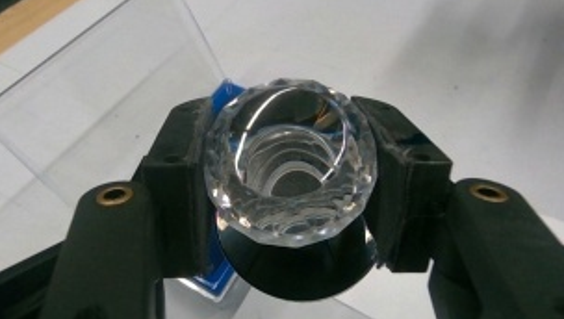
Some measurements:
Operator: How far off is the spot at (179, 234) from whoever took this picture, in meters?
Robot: 0.08 meters
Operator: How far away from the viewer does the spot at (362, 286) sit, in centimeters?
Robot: 21 centimeters
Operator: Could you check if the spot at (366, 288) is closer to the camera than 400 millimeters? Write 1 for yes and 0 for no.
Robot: 1
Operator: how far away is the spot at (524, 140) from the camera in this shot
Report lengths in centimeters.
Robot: 27 centimeters
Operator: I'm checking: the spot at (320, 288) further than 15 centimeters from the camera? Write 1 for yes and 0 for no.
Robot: 0
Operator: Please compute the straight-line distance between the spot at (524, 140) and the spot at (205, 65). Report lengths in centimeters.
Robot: 24 centimeters
